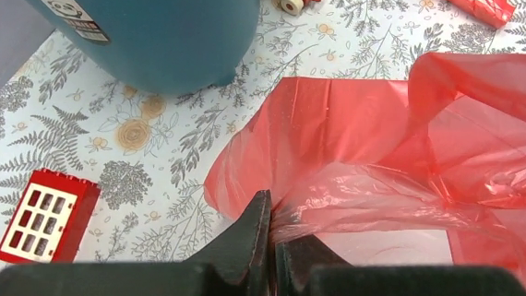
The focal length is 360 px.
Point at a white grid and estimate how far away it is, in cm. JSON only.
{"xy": [27, 250], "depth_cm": 36.2}
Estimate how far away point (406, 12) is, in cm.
46.8
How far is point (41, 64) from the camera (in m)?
0.457
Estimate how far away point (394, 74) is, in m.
0.445
